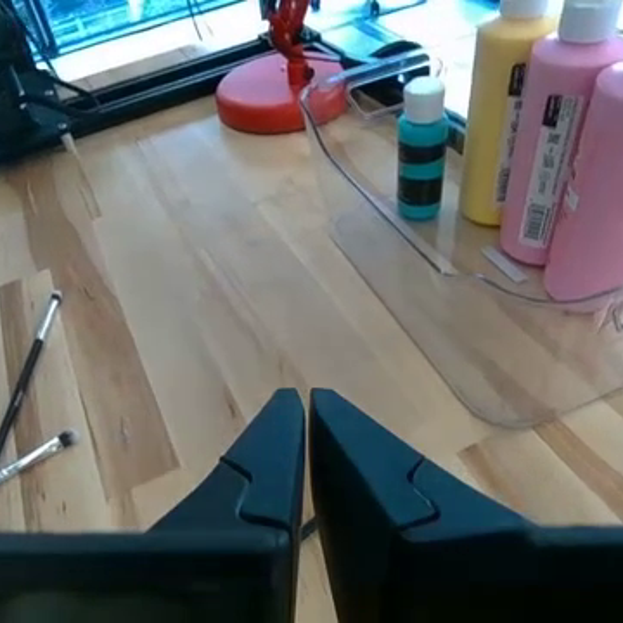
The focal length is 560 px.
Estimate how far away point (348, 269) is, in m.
0.41
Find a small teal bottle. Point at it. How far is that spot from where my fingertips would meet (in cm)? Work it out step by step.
Where the fingertips would meet: at (312, 407), depth ≈ 10.9 cm
Small teal bottle: at (423, 123), depth ≈ 37.9 cm
Ahead = object depth − fingertip depth = 37.9 − 10.9 = 27.0 cm
Right of the fingertips ≈ 10.1 cm
Down from the fingertips ≈ -14.6 cm
Straight-line distance = √(ahead² + right² + down²) = √(27.0² + 10.1² + (-14.6)²) = 32.3 cm
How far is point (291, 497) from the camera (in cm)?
6.3
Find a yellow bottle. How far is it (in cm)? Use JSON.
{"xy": [521, 25], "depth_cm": 31.8}
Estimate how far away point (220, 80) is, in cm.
66.1
